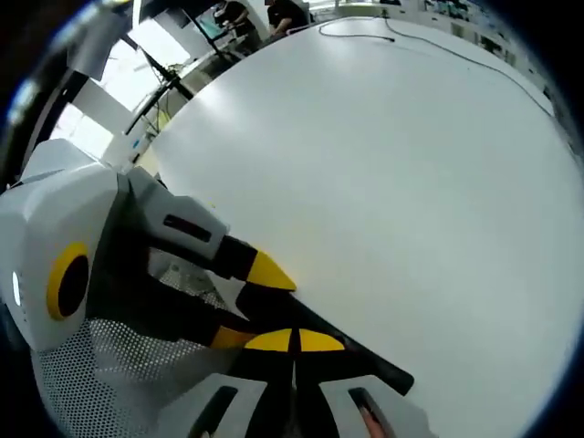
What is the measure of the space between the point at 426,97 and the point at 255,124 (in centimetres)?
25.4

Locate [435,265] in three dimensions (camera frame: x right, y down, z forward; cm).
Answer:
(10.9, 2.2, 11.6)

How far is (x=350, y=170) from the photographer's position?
16.7 cm

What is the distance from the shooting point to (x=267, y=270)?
0.387 ft

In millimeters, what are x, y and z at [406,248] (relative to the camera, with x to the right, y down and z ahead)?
(87, 9, 129)

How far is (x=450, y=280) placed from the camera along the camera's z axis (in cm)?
10.7

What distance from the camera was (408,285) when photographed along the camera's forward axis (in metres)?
0.120

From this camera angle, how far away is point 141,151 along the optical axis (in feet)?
9.206

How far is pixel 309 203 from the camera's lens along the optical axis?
171 millimetres

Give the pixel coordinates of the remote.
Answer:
(391, 372)

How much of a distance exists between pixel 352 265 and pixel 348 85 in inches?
10.25

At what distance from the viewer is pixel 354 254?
14.3cm

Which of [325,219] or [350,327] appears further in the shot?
[325,219]

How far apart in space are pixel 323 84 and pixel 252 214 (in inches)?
9.46

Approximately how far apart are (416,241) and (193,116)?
0.529m

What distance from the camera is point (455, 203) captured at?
120mm

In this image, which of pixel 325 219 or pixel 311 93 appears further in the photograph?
pixel 311 93
